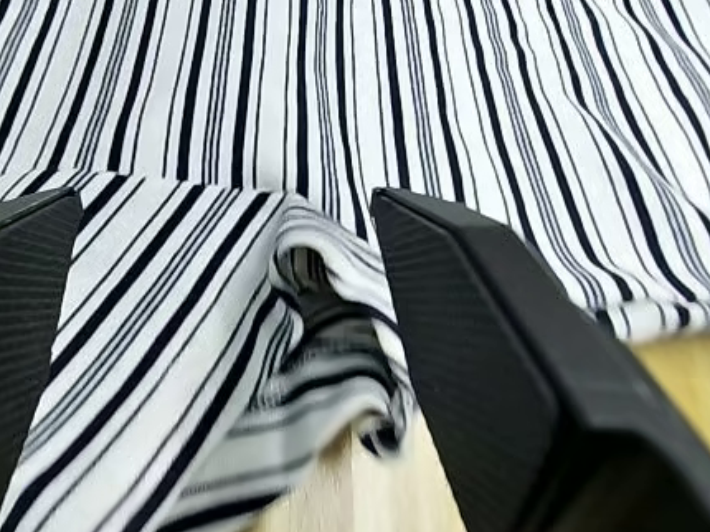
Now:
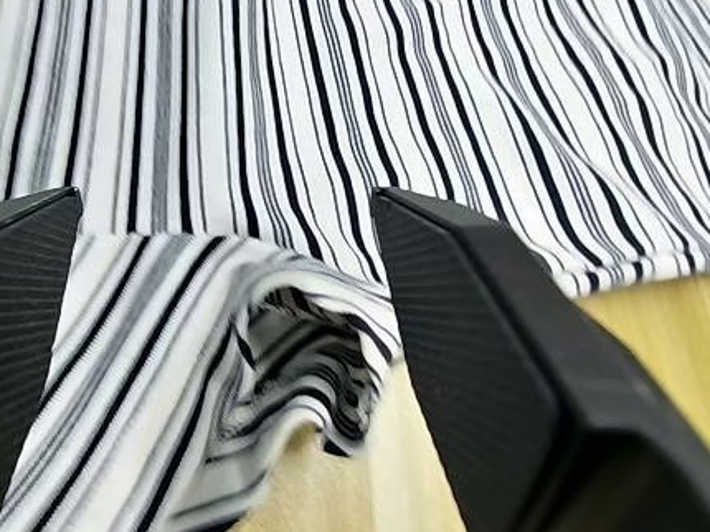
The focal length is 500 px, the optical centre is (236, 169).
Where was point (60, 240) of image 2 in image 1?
on the gripper
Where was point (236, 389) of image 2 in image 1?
moved
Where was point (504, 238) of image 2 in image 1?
on the gripper
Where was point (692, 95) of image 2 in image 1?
out of view
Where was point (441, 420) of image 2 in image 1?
on the gripper
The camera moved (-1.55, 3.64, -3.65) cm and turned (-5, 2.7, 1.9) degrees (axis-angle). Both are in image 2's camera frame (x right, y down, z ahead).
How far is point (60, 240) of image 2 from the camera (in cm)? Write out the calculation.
Same point in image 1: it moves with the camera, so can't triangulate
Depth ≈ 9.3 cm
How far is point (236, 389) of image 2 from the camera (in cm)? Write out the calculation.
Same point in image 1: it moved, so can't triangulate
Depth ≈ 12.5 cm
